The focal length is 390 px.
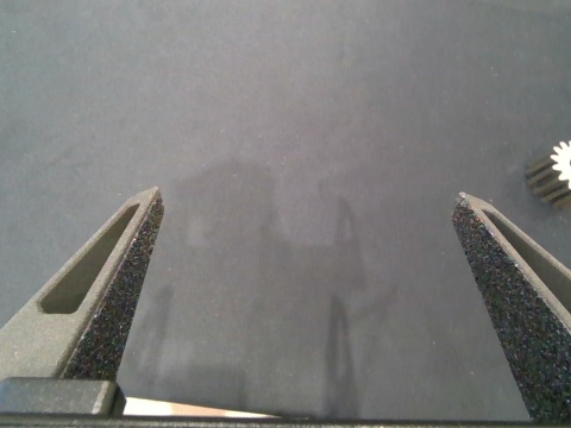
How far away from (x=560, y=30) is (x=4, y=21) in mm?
453

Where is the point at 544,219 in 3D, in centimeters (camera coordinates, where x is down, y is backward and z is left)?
(0.4, -27.7, -18.4)

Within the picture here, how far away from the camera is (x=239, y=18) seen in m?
0.288

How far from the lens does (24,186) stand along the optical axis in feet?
0.702

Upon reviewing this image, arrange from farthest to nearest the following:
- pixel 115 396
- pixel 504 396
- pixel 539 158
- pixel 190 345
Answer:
pixel 539 158
pixel 504 396
pixel 190 345
pixel 115 396

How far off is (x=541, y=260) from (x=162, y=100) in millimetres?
228

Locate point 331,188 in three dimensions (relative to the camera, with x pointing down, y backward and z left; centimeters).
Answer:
(-1.7, -25.3, -3.0)

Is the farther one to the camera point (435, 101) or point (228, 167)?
point (435, 101)

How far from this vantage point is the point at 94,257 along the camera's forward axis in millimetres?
91

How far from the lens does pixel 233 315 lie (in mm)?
213

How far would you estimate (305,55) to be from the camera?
0.288 m

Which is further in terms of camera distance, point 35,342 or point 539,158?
point 539,158

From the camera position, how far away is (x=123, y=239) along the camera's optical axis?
95mm

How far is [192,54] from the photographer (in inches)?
10.56

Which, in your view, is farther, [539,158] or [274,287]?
[539,158]

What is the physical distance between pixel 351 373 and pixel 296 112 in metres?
0.171

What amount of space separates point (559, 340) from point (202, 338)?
0.547ft

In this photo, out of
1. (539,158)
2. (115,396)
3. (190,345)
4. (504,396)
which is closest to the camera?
(115,396)

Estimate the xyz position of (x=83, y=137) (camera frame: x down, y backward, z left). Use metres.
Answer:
(-0.047, -0.231, 0.123)

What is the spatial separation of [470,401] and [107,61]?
30.8cm

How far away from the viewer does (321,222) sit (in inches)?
9.56

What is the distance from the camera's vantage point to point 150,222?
0.112 meters

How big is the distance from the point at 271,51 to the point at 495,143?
181 millimetres
